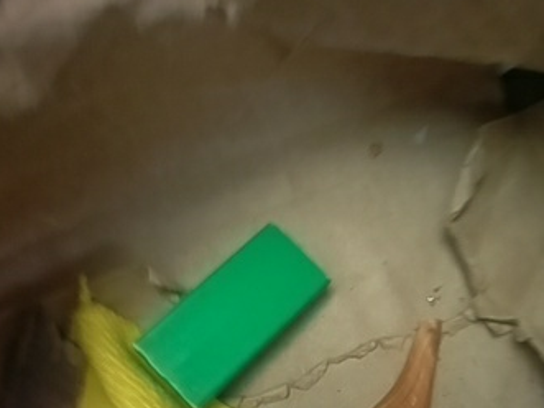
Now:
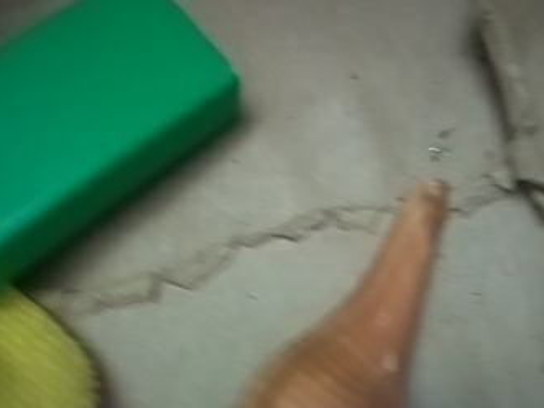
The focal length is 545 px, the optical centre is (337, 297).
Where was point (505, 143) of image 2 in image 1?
[470, 297]
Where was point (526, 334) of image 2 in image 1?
[489, 399]
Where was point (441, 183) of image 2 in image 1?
[437, 321]
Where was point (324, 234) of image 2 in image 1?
[375, 353]
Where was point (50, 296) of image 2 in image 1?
[234, 402]
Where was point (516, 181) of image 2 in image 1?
[477, 318]
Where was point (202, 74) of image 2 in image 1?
[312, 280]
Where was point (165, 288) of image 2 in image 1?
[291, 391]
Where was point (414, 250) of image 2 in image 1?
[425, 359]
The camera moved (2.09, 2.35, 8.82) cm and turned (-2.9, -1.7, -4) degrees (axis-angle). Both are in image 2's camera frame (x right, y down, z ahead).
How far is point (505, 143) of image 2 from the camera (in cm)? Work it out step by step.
Same point in image 1: (470, 297)
Lens distortion: small
With the camera's turn undone = (470, 297) rotated by (2.9, 1.7, 4) degrees = (488, 279)
Shift in y = 279 - 143 = 136 px
Pixels from centre = 279 - 297 = -18 px
Depth = (focal length * move down - pixels from centre * move ahead) / shift = (545 * 2.35 - (-18) * 8.82) / 136 = (1280.75 - (-158.76)) / 136 = 1439.51 / 136 = 10.6 cm
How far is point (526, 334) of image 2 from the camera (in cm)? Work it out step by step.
Same point in image 1: (489, 399)
Lens distortion: small
With the camera's turn undone = (489, 399) rotated by (2.9, 1.7, 4) degrees = (499, 382)
Shift in y = 382 - 334 = 48 px
Pixels from centre = 382 - 297 = 85 px
Depth = (focal length * move down - pixels from centre * move ahead) / shift = (545 * 2.35 - 85 * 8.82) / 48 = (1280.75 - 749.7) / 48 = 531.05 / 48 = 11.1 cm
